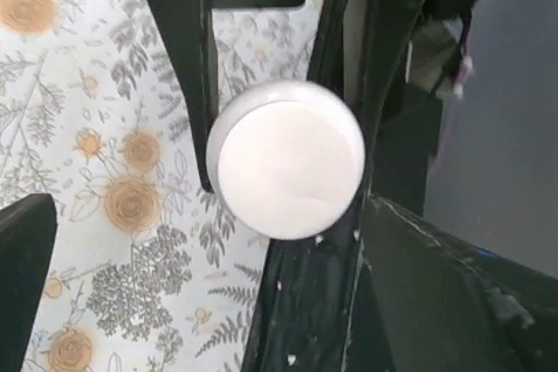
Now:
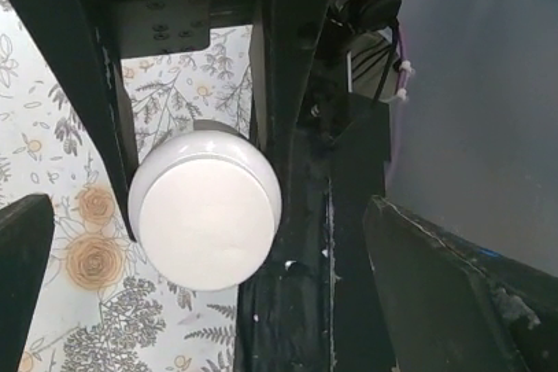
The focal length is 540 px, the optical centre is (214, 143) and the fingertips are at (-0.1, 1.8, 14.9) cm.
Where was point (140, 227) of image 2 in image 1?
[219, 164]
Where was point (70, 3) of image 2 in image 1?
out of view
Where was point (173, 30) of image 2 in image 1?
out of view
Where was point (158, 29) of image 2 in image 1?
out of view
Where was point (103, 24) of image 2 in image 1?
out of view
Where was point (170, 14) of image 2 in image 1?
out of view
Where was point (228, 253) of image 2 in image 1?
[306, 202]
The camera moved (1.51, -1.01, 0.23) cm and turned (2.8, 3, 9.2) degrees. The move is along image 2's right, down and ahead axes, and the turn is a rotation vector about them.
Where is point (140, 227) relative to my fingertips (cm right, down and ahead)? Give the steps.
In image 1: (219, 164)
Lens distortion: small
With the camera's turn undone = (219, 164) rotated by (-2.8, -3, -9.2) degrees = (196, 192)
Shift in x = 196 - 140 = 56 px
Pixels from centre = 196 - 214 = -18 px
Depth = (focal length × move right - pixels from centre × move ahead) / shift = (540 × 1.51 - (-18) × 0.23) / 56 = (815.4 - (-4.14)) / 56 = 819.54 / 56 = 14.6 cm
Right of the camera = (x - centre x) × depth / focal length = (140 - 214) × 14.6 / 540 = -2.0 cm
Down from the camera = (y - centre y) × depth / focal length = (227 - 143) × 14.6 / 540 = 2.3 cm
From the fingertips = (right, down, depth) - fingertips = (-2.0, 2.3, 14.6) - (-0.1, 1.8, 14.9) = (-1.9, 0.5, -0.3) cm
Between the fingers? yes
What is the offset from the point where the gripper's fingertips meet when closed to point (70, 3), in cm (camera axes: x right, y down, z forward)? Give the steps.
In image 1: out of view, so can't triangulate
Depth by eye ≈ 15.3 cm
Right of the camera = (x - centre x) × depth / focal length = (70 - 214) × 15.3 / 540 = -4.1 cm
Down from the camera = (y - centre y) × depth / focal length = (3 - 143) × 15.3 / 540 = -4.0 cm
From the fingertips = (right, down, depth) - fingertips = (-4.1, -4.0, 15.3) - (-0.1, 1.8, 14.9) = (-4.0, -5.8, 0.4) cm
Between the fingers? no
